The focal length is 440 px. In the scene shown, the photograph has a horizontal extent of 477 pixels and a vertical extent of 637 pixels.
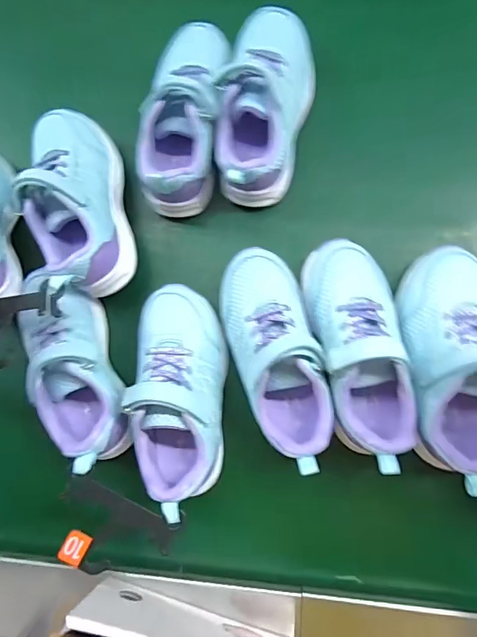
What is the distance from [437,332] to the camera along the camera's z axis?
36.1 cm

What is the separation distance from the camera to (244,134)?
42.7 cm

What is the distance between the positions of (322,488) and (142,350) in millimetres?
244

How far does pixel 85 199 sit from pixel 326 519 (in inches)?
15.64

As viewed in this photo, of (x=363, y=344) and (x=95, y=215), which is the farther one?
(x=95, y=215)

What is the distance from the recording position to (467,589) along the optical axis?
40.2 centimetres

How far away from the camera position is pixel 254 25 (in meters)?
0.425

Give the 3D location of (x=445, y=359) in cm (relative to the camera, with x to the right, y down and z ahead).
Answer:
(16.4, 3.3, 35.0)

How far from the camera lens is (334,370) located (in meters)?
0.344

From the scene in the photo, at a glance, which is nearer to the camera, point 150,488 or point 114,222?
point 150,488

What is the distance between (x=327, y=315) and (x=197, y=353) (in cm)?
11.7

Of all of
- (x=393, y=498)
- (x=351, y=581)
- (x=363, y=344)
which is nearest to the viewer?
(x=363, y=344)

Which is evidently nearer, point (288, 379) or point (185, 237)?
point (288, 379)

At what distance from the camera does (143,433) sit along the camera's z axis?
376 mm

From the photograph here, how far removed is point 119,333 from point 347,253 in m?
0.242

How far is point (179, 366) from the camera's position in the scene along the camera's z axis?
379 mm

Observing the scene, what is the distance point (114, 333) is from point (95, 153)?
176 millimetres

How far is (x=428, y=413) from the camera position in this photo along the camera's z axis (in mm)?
359

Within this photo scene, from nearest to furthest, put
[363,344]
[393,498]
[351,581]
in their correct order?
[363,344], [351,581], [393,498]

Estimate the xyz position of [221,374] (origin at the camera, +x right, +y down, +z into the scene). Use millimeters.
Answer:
(-16, 52, 408)

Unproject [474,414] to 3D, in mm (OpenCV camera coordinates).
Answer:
(203, 82, 378)

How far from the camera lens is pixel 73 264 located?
0.366m

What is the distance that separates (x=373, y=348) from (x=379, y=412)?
2.92 inches
